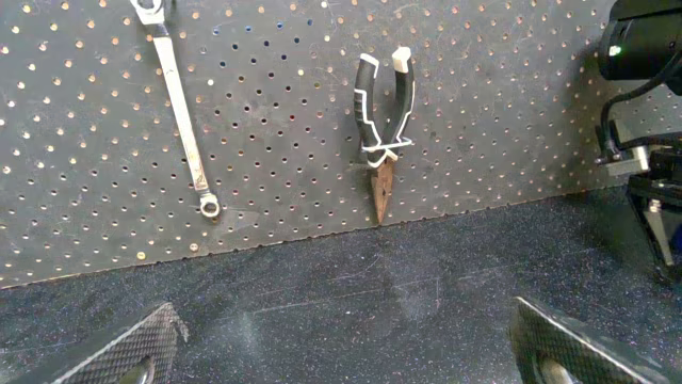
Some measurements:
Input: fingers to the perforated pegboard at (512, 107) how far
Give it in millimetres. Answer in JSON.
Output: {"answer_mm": 334}
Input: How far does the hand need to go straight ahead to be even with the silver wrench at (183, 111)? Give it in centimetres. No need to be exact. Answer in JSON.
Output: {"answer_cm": 21}
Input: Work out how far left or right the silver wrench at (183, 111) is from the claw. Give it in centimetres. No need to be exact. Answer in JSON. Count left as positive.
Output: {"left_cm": 14}
